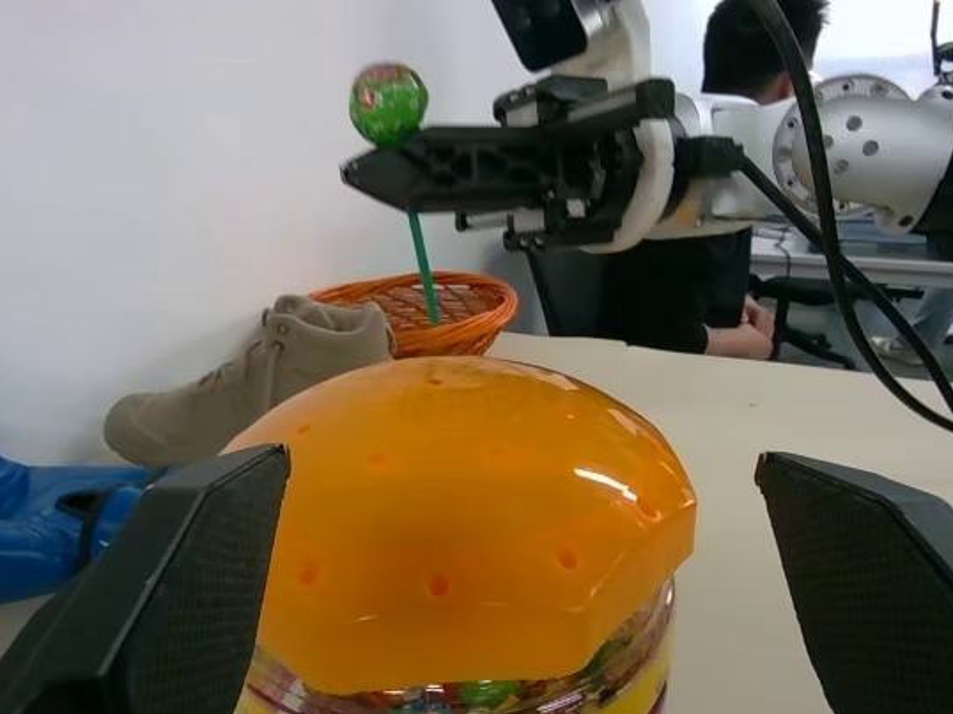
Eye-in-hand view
[request] If the beige shoe stays put, does the green lollipop need a nudge closer to the camera or farther from the camera to meet it?
[reply] Farther
[request] To drag the green lollipop across to the beige shoe, does it go up or down in the image?
[reply] Down
[request] Quick one: the green lollipop wider than 1 cm?
[reply] Yes
[request] State which way the beige shoe must move sideways for it to be horizontally centred in the photo.
[reply] Right
